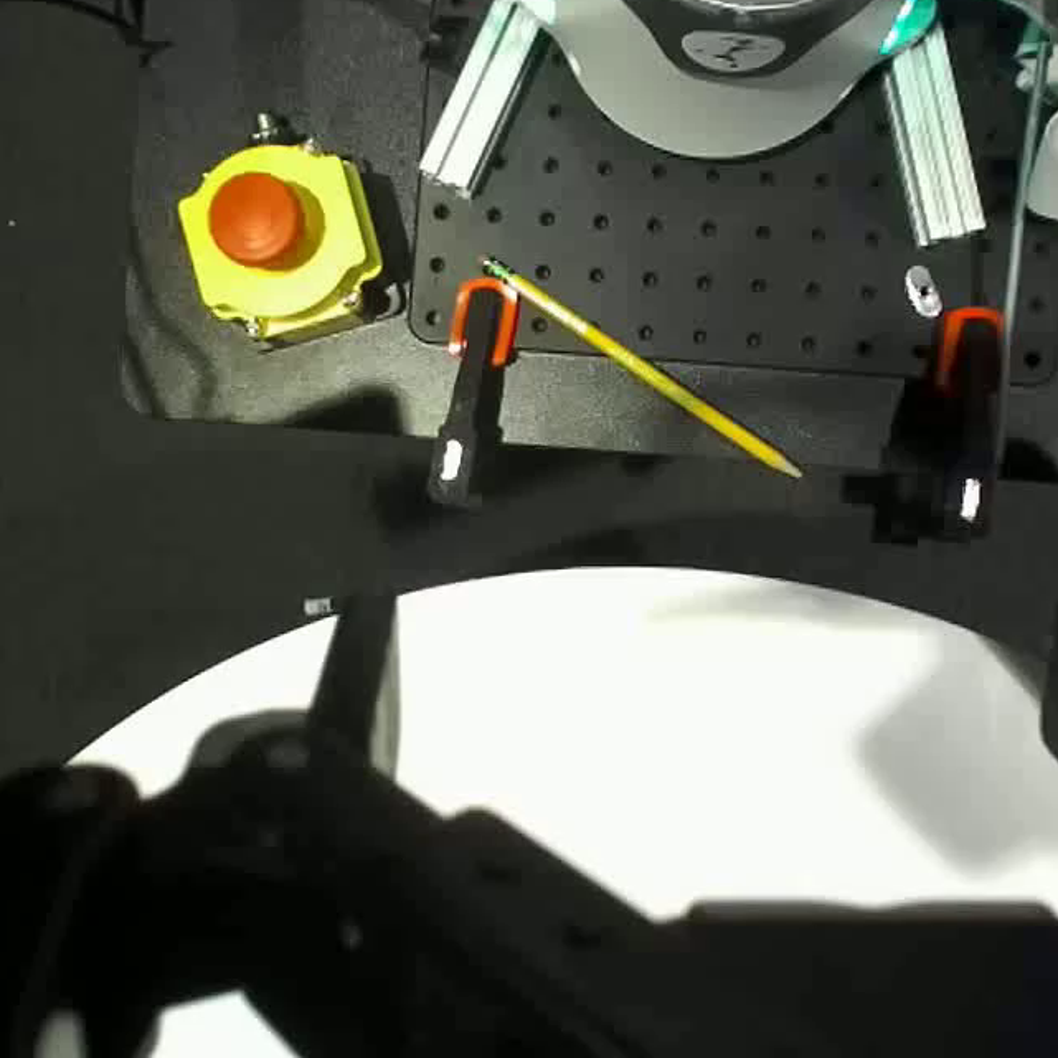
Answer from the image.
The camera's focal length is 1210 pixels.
- 0.018 metres wide hole, the red cap pass or not
Reply YES or NO.
- NO
- Depth of the red cap from the viewer?
- The depth is 0.543 metres.
